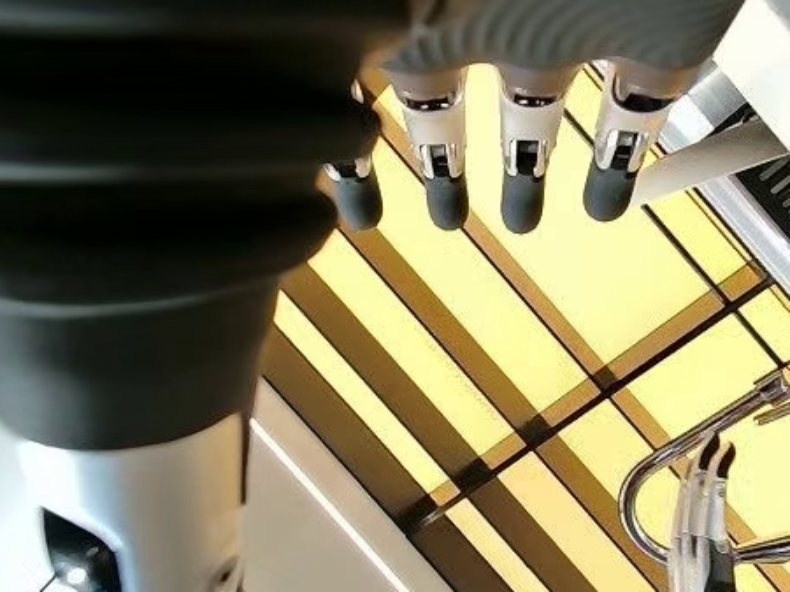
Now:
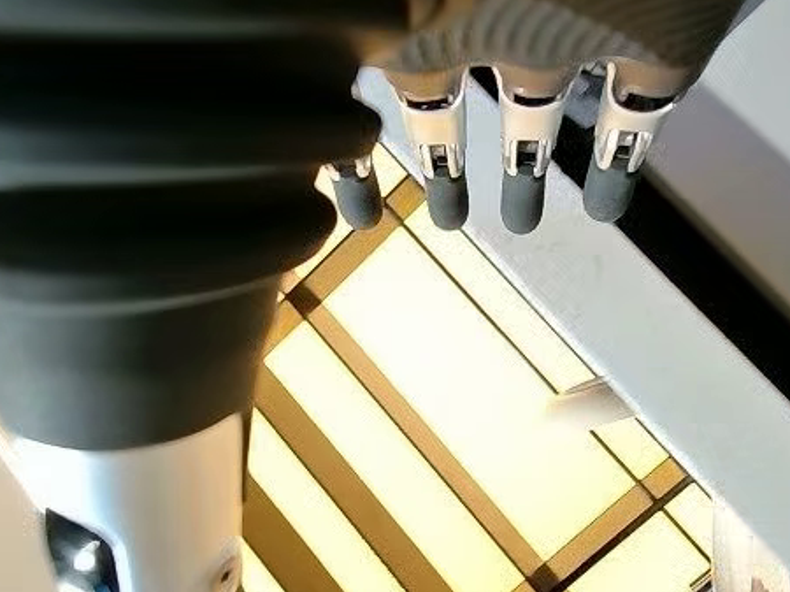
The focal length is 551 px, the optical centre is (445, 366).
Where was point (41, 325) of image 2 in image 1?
on the gripper
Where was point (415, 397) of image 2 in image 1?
[477, 197]
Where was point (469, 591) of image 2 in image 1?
[534, 389]
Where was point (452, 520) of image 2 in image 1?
[515, 323]
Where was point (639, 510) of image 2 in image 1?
[710, 312]
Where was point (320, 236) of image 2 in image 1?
on the gripper
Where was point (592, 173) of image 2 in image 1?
on the gripper
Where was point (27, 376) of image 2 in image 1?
on the gripper
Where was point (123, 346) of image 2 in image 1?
on the gripper
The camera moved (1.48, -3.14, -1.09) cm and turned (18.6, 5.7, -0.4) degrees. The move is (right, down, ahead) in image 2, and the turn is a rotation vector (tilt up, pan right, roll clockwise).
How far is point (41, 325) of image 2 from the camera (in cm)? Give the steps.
Same point in image 1: it moves with the camera, so can't triangulate
Estimated depth ≈ 5.1 cm
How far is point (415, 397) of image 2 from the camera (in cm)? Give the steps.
Same point in image 1: (477, 197)
Lens distortion: small
Without the rotation = (477, 197) rotated by (-18.6, -5.7, 0.4) degrees = (422, 381)
Disparity in y = 381 − 397 = -16 px
Pixels from centre = 381 − 366 = 15 px
Depth = (focal length × move down − pixels from centre × move ahead) / disparity = (551 × (-3.14) − 15 × (-1.09)) / (-16) = (-1730.14 − (-16.35)) / (-16) = -1713.79 / (-16) = 107.1 cm
